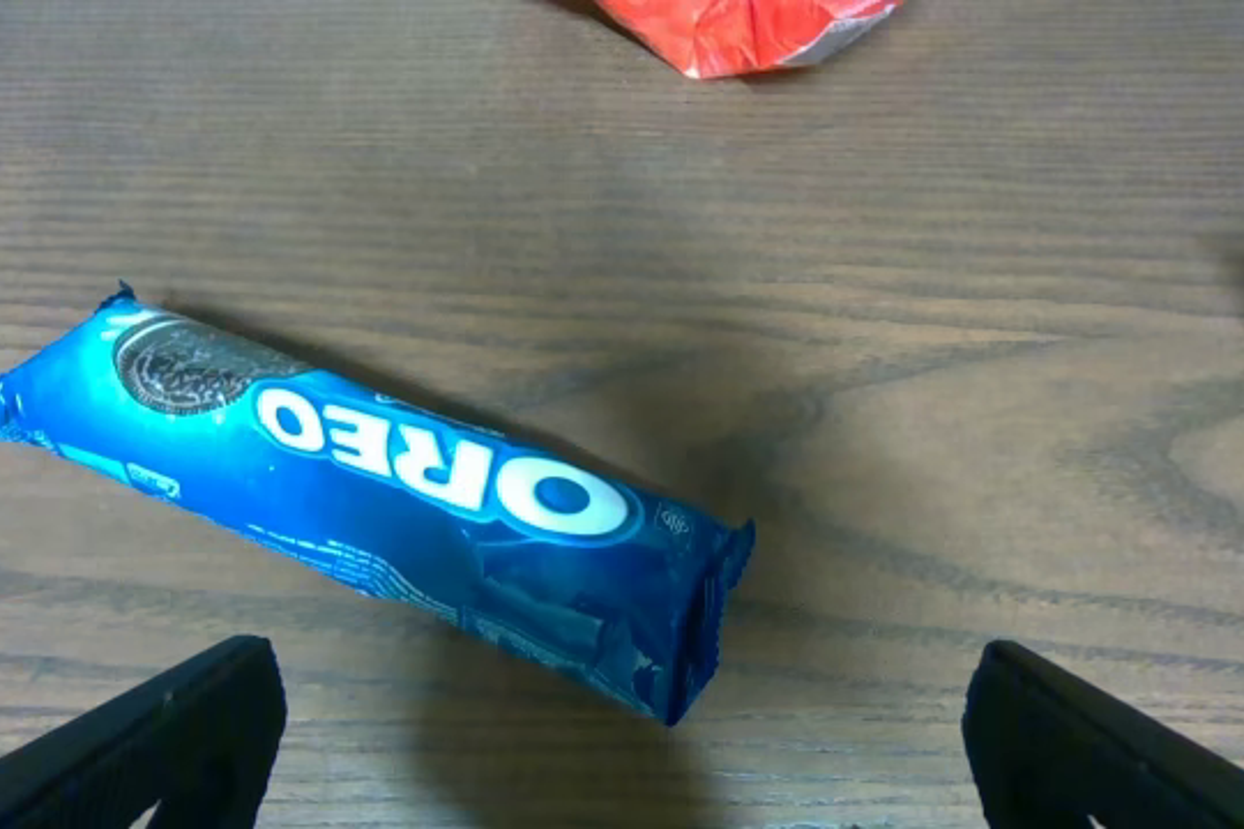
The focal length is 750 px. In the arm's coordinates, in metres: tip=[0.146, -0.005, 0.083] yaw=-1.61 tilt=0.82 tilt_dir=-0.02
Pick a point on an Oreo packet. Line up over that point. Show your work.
Oreo packet: pixel (431, 510)
Where the gripper would land: (615, 687)
Gap right in the picture ≈ -0.040 m
Gap up in the picture ≈ 0.035 m
Picture right, in the arm's axes = (cos(yaw), sin(yaw)) = (cos(-1.61), sin(-1.61)) = (-0.039, -0.999)
Picture up, in the arm's axes = (-sin(yaw), cos(yaw)) = (0.999, -0.039)
Move = gap right * picture right + gap up * picture up = -0.040 * (-0.039, -0.999) + 0.035 * (0.999, -0.039) = (0.037, 0.039) m
New position = tip + move = (0.146, -0.005) + (0.037, 0.039) = (0.183, 0.034) m
Distance to move = sqrt(0.037^2 + 0.039^2) = 0.054 m
Lined up before moving (within 0.02 m)? 0.054 >= 0.02, so no
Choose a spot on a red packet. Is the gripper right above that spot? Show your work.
Red packet: pixel (722, 37)
Where the gripper would land: (615, 687)
Gap right in the picture ≈ 0.031 m
Gap up in the picture ≈ 0.195 m
Picture right, in the arm's axes = (cos(yaw), sin(yaw)) = (cos(-1.61), sin(-1.61)) = (-0.039, -0.999)
Picture up, in the arm's axes = (-sin(yaw), cos(yaw)) = (0.999, -0.039)
Move = gap right * picture right + gap up * picture up = 0.031 * (-0.039, -0.999) + 0.195 * (0.999, -0.039) = (0.194, -0.039) m
New position = tip + move = (0.146, -0.005) + (0.194, -0.039) = (0.340, -0.044) m
Distance to move = sqrt(0.194^2 + (-0.039)^2) = 0.198 m
Lined up (within 0.02 m)? 0.198 >= 0.02, so no
